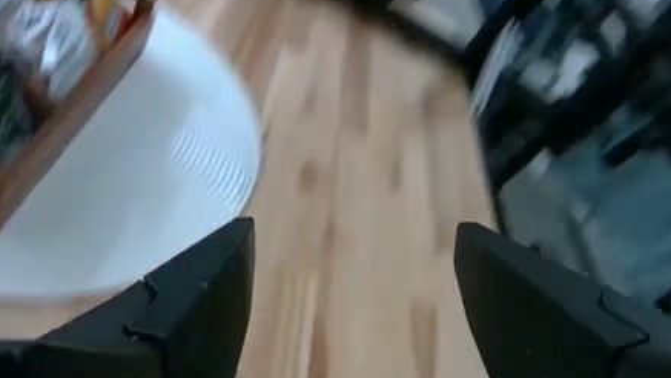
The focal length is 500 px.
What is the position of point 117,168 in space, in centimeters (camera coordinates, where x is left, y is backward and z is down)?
(17.5, -39.3, -1.7)

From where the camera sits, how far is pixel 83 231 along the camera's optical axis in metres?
0.348

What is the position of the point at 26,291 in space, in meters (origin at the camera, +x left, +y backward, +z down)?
(0.192, -0.306, 0.063)

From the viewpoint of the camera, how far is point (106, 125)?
1.354ft

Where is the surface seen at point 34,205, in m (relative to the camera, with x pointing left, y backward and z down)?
(0.211, -0.341, 0.011)

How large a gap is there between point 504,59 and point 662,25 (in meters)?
0.264

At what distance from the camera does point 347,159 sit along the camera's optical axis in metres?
0.557

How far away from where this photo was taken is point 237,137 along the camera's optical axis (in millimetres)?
485

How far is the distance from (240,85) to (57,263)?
0.278m

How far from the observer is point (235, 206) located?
43.1 centimetres

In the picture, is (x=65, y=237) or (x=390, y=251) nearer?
(x=65, y=237)

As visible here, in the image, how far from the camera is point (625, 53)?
34.19 inches

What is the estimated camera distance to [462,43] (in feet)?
2.873

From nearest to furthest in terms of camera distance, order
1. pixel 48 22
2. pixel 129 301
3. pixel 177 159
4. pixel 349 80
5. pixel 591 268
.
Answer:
pixel 129 301 → pixel 48 22 → pixel 177 159 → pixel 349 80 → pixel 591 268

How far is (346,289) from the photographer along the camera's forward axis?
0.441 metres

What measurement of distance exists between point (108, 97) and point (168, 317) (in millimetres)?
421

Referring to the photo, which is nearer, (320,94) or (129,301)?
(129,301)

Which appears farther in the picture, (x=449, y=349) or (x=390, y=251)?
(x=390, y=251)

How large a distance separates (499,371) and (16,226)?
33.8cm

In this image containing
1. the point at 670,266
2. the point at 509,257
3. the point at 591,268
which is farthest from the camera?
the point at 591,268

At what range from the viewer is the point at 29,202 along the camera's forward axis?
34.0 centimetres

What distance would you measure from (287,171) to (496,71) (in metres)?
0.508

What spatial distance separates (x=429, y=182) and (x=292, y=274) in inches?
10.12
